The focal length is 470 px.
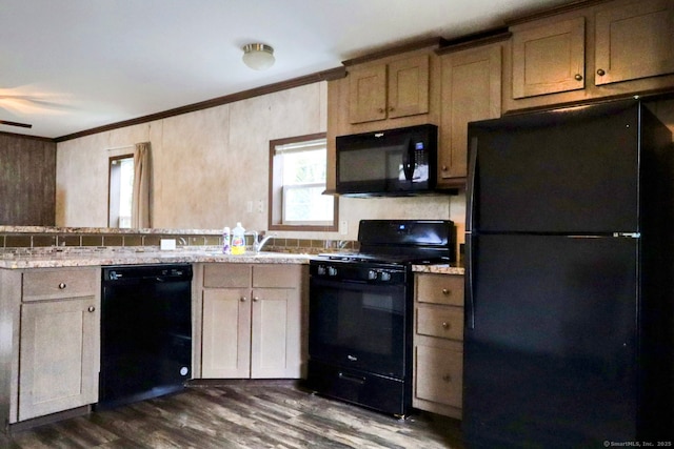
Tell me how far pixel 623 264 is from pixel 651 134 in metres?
0.57

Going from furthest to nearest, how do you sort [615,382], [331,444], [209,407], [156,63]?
1. [156,63]
2. [209,407]
3. [331,444]
4. [615,382]

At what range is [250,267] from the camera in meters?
3.07

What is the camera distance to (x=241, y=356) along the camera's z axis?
3.07m

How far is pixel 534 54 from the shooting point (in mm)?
2488

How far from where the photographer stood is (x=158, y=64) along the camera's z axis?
3.61 meters

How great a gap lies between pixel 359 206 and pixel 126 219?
3.65 m

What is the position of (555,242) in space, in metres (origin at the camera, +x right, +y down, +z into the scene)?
(0.91, 0.07, 1.95)

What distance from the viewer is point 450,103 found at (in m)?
2.83

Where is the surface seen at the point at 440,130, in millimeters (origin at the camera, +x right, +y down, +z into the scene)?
(635, -574, 2863)

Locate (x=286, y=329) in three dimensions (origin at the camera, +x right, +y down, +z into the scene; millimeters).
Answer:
(-329, 693, 3074)

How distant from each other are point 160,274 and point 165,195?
7.84 feet

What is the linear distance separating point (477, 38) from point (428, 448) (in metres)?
2.38

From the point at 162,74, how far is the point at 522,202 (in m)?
3.08

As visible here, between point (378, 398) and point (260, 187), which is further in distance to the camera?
point (260, 187)

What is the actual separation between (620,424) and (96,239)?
3.03 m

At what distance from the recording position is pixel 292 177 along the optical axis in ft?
13.3

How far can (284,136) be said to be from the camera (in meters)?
3.99

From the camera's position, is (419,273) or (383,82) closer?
(419,273)

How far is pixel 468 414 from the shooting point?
2205 mm

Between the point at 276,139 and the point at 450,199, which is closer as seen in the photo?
the point at 450,199

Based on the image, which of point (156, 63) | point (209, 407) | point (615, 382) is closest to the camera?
point (615, 382)

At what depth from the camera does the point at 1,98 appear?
15.4ft
